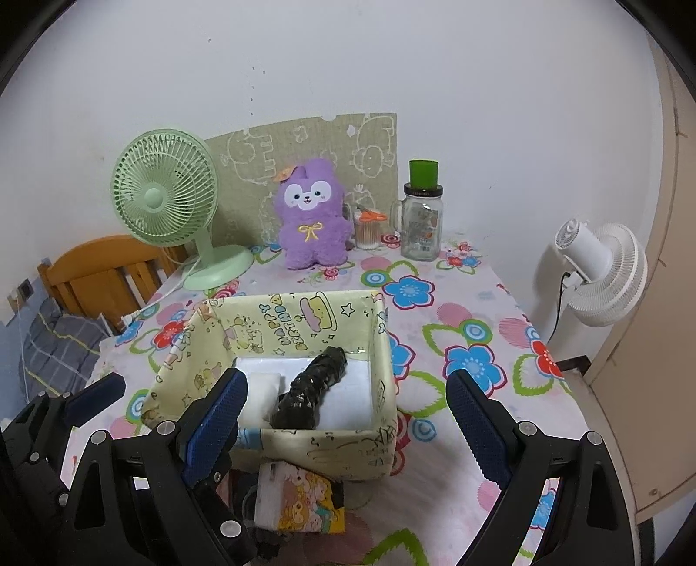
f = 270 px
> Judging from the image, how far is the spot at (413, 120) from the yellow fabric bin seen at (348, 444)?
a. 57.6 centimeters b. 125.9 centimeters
a.
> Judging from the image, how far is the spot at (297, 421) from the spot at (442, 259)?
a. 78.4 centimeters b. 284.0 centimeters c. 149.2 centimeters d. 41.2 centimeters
d.
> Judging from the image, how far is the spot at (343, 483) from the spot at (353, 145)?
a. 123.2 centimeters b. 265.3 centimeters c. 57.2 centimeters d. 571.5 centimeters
c.
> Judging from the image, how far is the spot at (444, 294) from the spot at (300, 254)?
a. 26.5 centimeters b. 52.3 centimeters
a.
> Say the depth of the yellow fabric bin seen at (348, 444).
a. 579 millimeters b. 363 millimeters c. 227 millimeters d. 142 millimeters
d.
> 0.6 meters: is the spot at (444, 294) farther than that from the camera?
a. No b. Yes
a.
